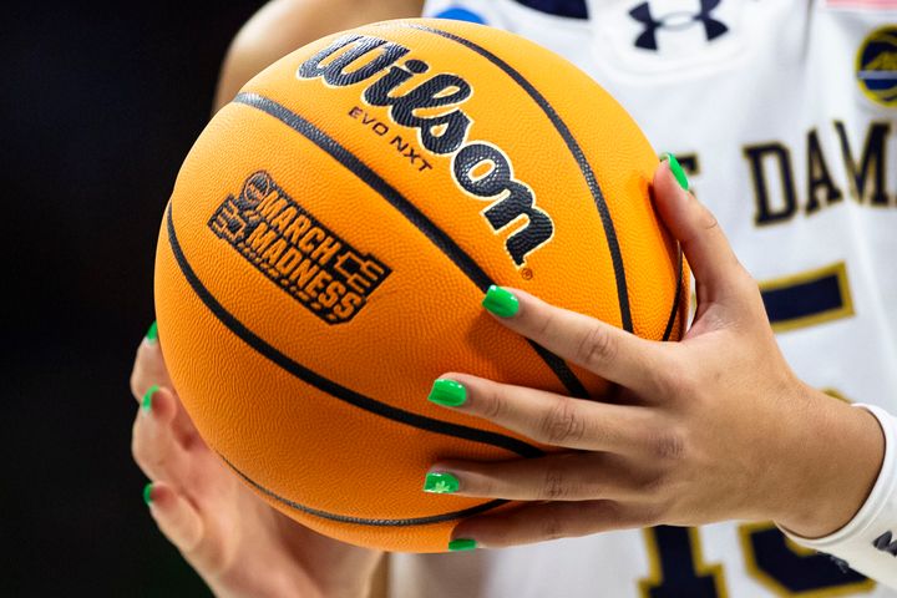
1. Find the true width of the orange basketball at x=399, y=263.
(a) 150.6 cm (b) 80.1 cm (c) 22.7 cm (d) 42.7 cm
c
